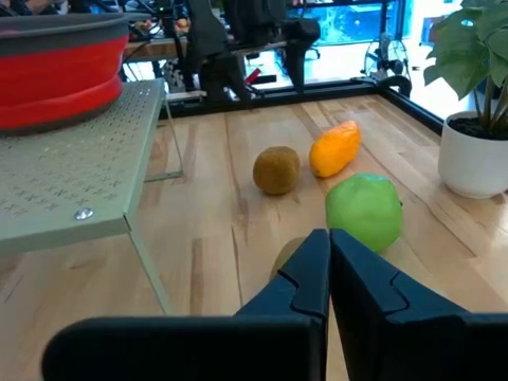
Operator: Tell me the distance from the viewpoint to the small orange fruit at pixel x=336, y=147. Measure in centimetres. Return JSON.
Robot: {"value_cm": 46.6}
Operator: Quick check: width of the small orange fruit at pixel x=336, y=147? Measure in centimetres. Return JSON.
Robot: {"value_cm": 5.3}
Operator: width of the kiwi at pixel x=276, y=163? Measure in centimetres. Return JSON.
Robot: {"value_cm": 5.7}
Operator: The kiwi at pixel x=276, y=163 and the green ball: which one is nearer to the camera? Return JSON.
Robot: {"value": "green ball"}
